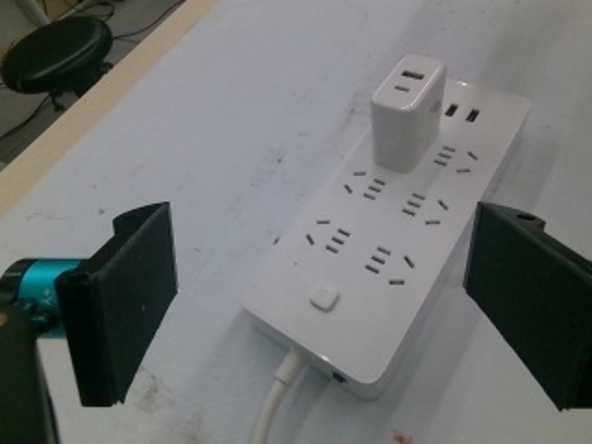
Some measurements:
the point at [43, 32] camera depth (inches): 44.1
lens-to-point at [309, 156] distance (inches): 12.2
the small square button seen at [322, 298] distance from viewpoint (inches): 8.1
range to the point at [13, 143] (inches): 61.4
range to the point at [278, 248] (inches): 9.1
